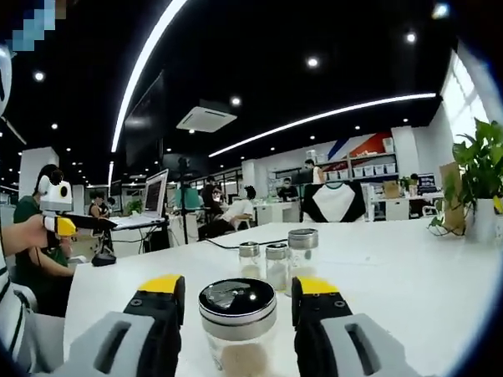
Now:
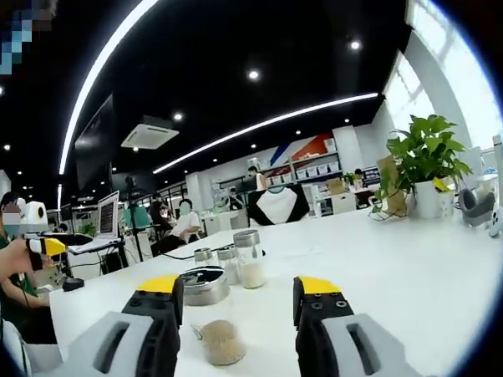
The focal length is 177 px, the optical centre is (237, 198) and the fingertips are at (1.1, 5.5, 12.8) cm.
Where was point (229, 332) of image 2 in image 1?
[257, 359]
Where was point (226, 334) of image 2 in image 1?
[252, 366]
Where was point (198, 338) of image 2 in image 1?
[216, 367]
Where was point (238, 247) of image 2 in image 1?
[293, 247]
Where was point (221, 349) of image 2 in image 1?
out of view
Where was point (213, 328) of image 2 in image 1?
[238, 353]
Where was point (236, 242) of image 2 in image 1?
[290, 241]
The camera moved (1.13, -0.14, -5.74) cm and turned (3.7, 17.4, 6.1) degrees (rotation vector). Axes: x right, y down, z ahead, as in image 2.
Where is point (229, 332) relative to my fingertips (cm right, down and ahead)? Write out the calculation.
Same point in image 1: (257, 359)
Lens distortion: too large to triangulate
Depth by eye ≈ 14.5 cm
Right of the camera ≈ -0.9 cm
Down from the camera ≈ 13.9 cm
Offset = (right, down, depth) − fingertips = (-0.9, 13.9, 14.5) − (1.1, 5.5, 12.8) = (-2.0, 8.4, 1.7) cm
Between the fingers? no
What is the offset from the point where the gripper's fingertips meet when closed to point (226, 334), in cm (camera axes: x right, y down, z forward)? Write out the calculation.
Same point in image 1: (252, 366)
Lens distortion: too large to triangulate
Depth by eye ≈ 14.3 cm
Right of the camera ≈ -1.2 cm
Down from the camera ≈ 14.1 cm
Offset = (right, down, depth) − fingertips = (-1.2, 14.1, 14.3) − (1.1, 5.5, 12.8) = (-2.3, 8.6, 1.5) cm
Between the fingers? no
